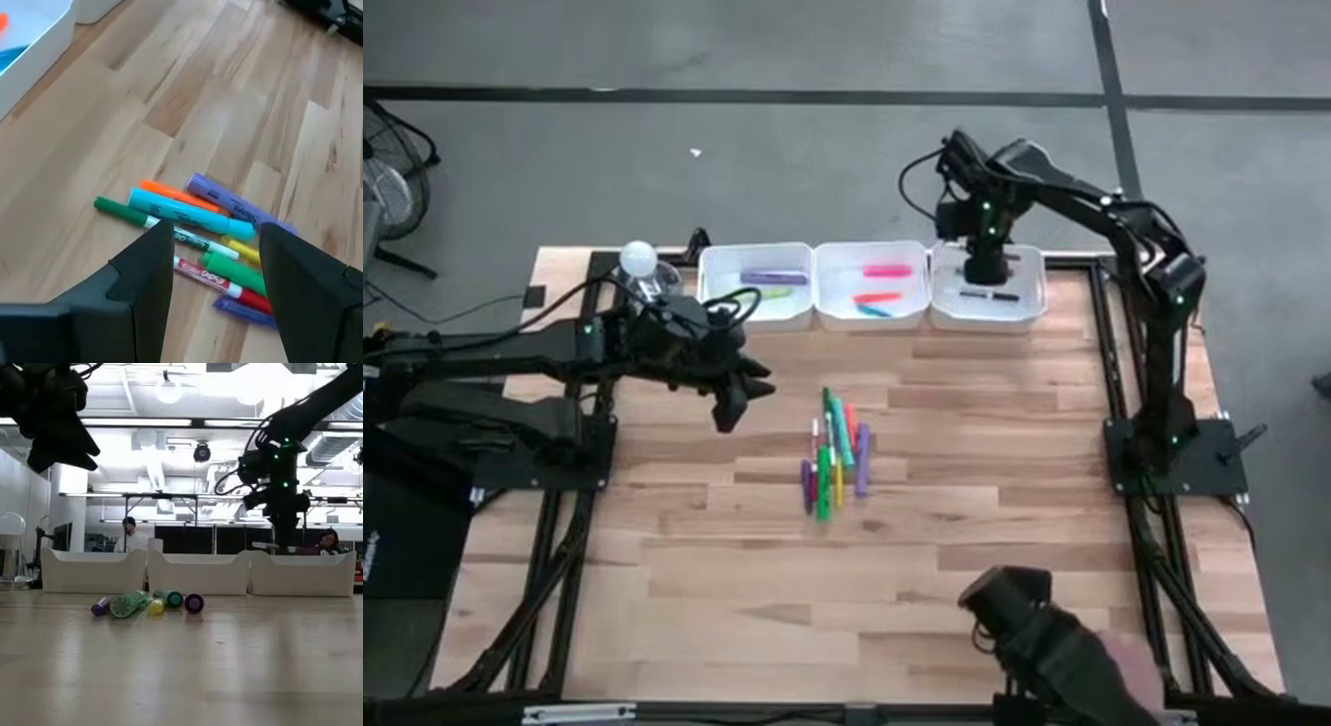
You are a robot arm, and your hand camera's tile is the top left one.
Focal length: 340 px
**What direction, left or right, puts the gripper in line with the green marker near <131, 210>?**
My answer: left.

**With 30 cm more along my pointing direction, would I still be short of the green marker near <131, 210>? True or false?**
false

